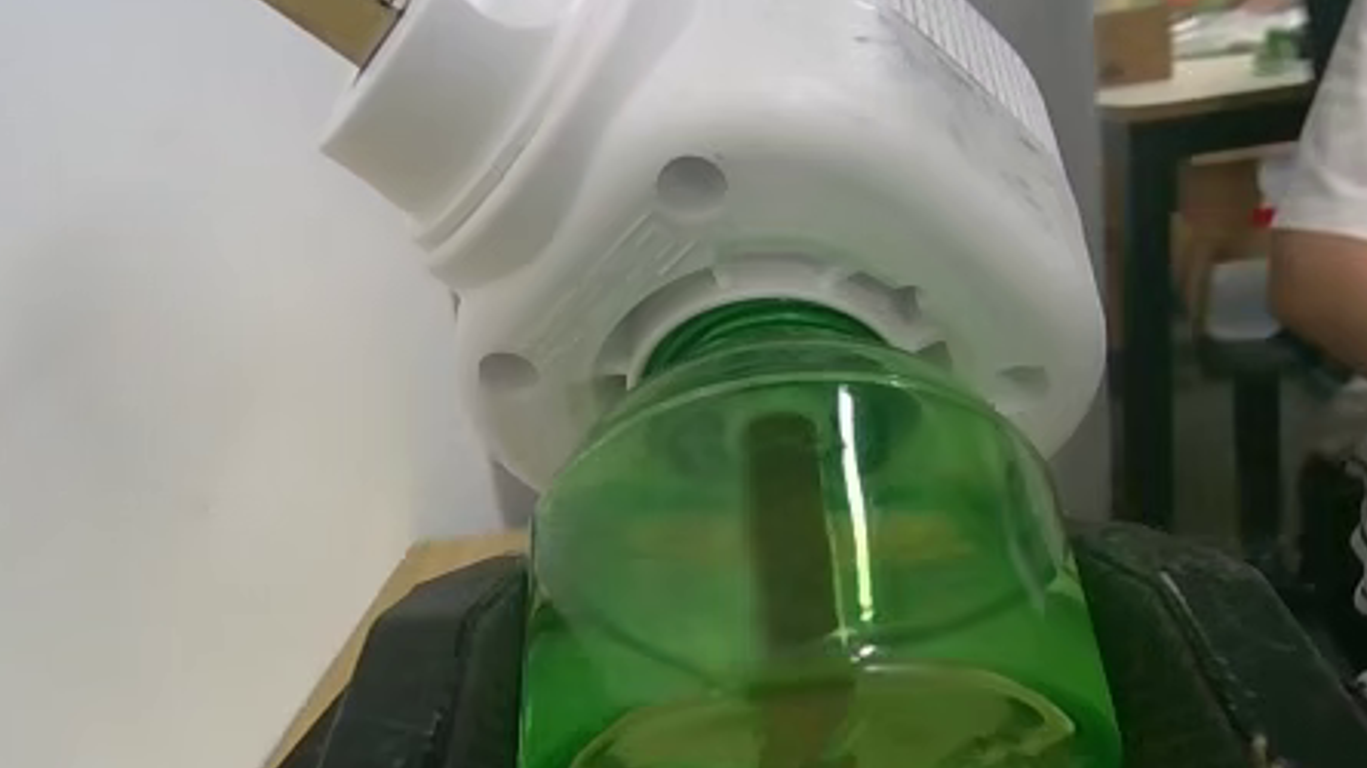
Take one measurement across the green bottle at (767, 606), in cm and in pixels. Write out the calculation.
Real size ≈ 3.7 cm
Edge pixels: (532, 606), (1085, 606)
Apparent size = 1085 − 532 = 553 px
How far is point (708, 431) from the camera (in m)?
0.085
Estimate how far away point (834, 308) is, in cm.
9.8
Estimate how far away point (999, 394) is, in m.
0.106
